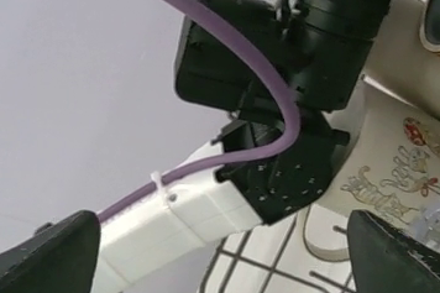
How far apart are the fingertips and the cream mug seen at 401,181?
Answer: ~24.4 cm
